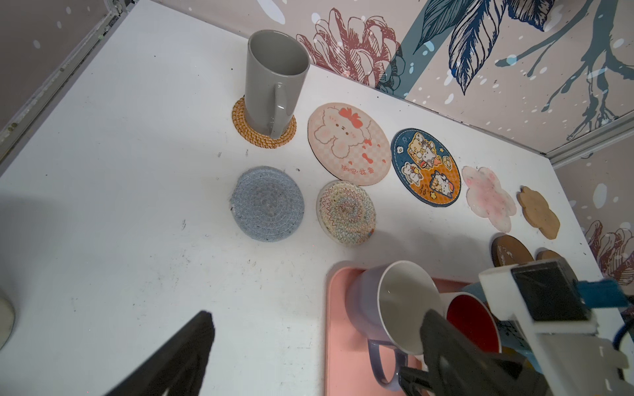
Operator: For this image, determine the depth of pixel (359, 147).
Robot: 43.4 centimetres
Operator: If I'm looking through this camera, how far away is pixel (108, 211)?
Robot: 25.9 centimetres
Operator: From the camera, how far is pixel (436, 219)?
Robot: 43.1 centimetres
